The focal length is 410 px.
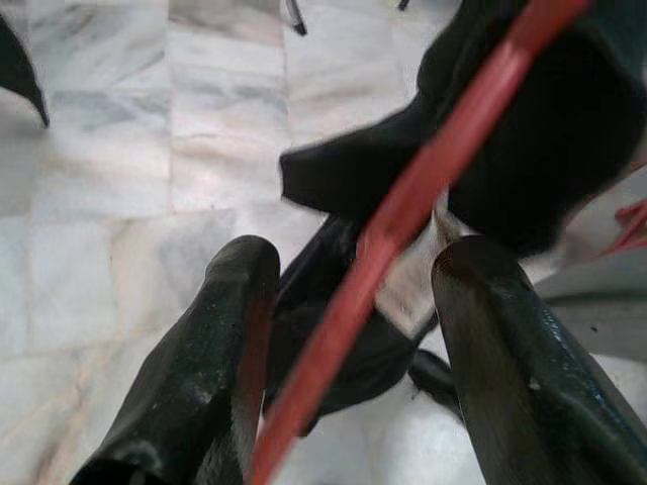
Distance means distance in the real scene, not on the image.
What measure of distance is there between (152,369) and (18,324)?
0.863 meters

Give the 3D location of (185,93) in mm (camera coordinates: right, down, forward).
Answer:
(-346, -372, 1017)

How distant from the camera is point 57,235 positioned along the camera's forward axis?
0.813 m

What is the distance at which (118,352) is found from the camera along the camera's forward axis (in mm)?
727

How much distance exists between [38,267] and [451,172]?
2.934 feet

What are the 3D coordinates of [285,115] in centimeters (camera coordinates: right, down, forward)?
(-9.6, -31.9, 102.8)

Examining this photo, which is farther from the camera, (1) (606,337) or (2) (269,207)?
(2) (269,207)

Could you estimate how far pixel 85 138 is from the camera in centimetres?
92.0

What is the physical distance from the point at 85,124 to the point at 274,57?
513 millimetres

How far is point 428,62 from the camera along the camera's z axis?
5.33 inches

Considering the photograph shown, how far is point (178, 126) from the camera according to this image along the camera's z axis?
0.968m

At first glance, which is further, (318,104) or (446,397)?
(318,104)

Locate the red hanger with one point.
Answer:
(405, 213)

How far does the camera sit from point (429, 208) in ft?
0.374

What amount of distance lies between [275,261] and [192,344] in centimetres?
3.9

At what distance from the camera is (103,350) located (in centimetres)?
72.6

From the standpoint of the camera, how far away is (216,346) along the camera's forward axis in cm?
6.0

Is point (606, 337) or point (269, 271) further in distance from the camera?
point (606, 337)
